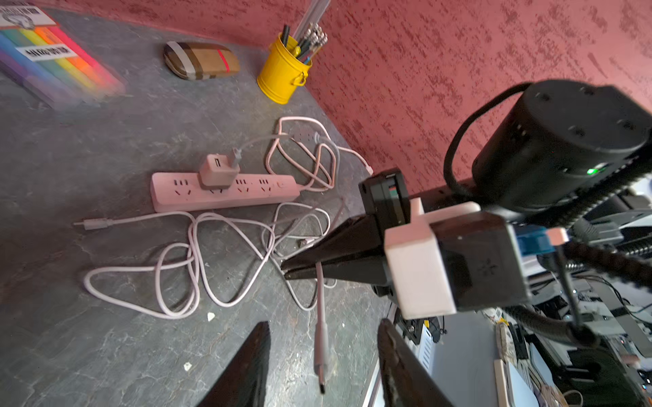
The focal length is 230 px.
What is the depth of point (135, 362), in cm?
21.6
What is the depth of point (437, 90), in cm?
65.6
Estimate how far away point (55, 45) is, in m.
0.293
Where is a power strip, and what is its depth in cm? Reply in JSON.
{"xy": [177, 191], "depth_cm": 29.3}
